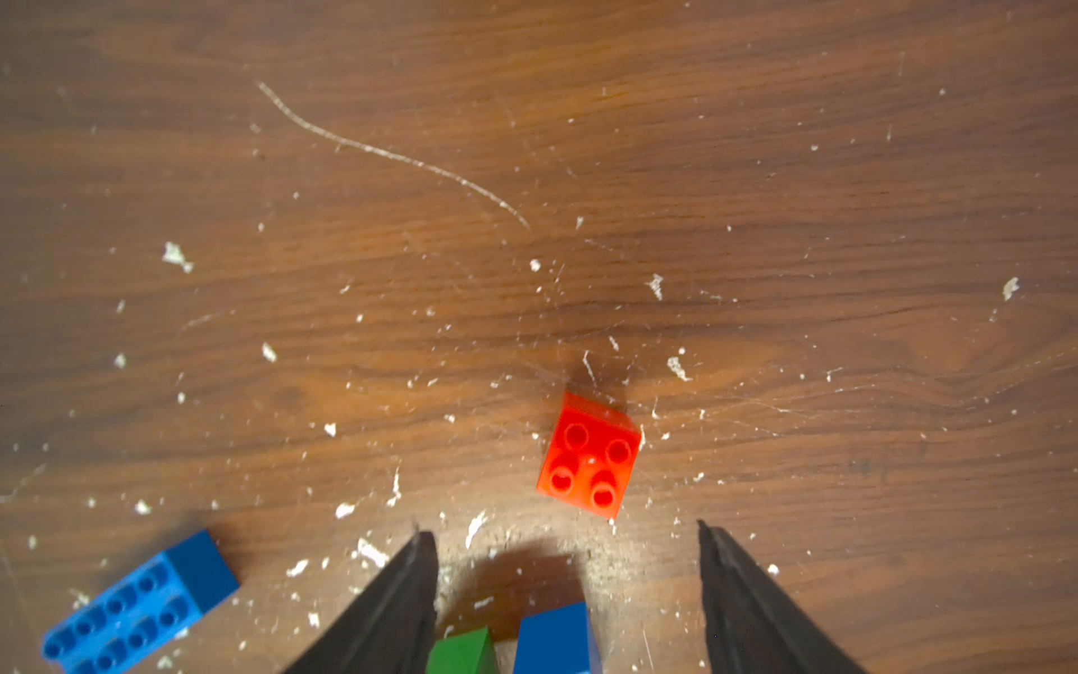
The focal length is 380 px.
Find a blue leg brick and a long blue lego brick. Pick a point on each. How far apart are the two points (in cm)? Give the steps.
Blue leg brick: at (556, 647), depth ≈ 15.8 cm
Long blue lego brick: at (185, 581), depth ≈ 16.2 cm
Difference across the image ≈ 16.1 cm
Depth difference = 16.2 - 15.8 = 0.4 cm
Distance = √(difference across the image² + depth difference²) = √(16.1² + 0.4²) = 16.1 cm
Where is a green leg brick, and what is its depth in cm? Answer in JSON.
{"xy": [469, 651], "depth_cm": 16.6}
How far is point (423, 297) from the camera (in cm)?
17.8
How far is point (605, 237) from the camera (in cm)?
17.7
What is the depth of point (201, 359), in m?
0.180
